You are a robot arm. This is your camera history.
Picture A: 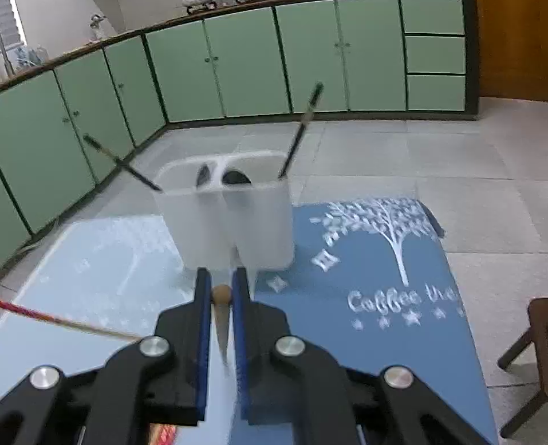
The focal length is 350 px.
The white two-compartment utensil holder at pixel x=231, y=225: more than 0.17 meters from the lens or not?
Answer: Yep
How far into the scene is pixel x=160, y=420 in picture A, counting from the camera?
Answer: 0.07 meters
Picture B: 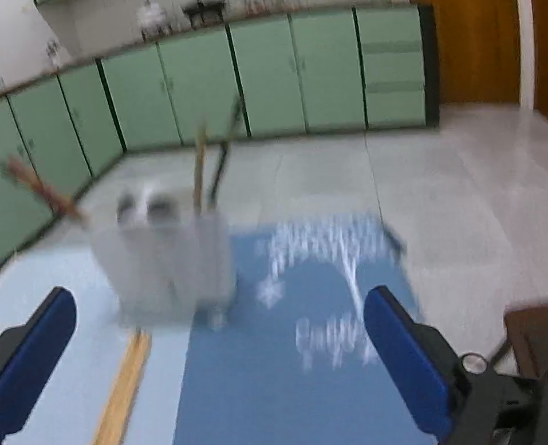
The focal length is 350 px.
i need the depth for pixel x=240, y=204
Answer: 1.58 meters
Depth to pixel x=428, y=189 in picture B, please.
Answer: 1.46 meters
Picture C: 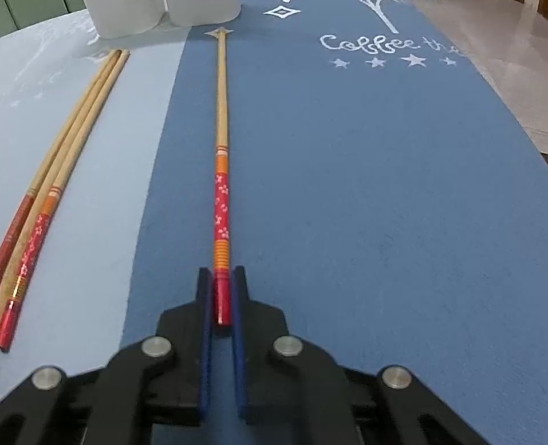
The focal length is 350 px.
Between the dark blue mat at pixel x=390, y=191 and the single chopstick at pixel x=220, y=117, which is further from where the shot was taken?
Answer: The single chopstick
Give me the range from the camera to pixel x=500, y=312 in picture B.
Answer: 0.86 meters
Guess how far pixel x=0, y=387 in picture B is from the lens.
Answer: 0.06 meters
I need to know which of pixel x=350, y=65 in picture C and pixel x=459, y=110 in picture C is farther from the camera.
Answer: Pixel x=350, y=65 in picture C
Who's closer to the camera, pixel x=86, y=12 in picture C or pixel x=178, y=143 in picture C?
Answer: Pixel x=178, y=143 in picture C
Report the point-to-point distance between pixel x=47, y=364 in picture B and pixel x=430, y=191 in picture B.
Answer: 1.57 meters
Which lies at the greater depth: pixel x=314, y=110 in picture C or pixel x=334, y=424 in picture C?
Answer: Pixel x=314, y=110 in picture C
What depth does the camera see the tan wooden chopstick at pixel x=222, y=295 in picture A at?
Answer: 0.12 meters
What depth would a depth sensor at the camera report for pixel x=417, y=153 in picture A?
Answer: 1.64 meters
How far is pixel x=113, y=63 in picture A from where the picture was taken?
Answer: 1.81 meters
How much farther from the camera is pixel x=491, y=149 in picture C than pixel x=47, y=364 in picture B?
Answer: 0.09 meters
